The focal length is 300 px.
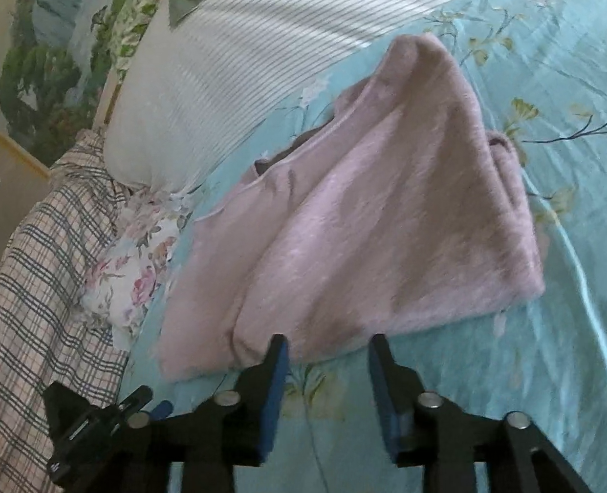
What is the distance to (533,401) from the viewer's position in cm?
7.4

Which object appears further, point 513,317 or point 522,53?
point 522,53

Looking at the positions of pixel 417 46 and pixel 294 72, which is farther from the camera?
pixel 294 72

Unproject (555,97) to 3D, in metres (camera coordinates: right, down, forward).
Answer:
(0.166, -0.106, 0.130)

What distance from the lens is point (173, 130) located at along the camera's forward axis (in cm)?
62.0

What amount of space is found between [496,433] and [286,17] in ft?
1.87

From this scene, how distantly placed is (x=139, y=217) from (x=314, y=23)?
27.16 inches

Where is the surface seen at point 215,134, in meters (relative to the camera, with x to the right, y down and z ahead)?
(-0.199, -0.252, 0.622)

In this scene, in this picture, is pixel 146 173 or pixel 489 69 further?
pixel 146 173

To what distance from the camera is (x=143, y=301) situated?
0.68 meters

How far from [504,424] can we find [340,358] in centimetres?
13.0

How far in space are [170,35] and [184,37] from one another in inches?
1.42

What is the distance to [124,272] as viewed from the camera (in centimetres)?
68.1

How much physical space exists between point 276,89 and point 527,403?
23.08 inches

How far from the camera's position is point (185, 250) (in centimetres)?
62.4

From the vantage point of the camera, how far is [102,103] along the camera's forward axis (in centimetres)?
83.3

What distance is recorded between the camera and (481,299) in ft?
0.35

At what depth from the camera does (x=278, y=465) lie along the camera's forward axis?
0.17 meters

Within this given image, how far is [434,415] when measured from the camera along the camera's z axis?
67 millimetres

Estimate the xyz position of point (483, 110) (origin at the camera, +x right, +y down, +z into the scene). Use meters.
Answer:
(0.137, -0.110, 0.187)

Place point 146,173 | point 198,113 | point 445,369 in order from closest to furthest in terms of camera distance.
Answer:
point 445,369, point 198,113, point 146,173

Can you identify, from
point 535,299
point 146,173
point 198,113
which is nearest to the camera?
point 535,299

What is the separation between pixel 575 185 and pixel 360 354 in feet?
0.51
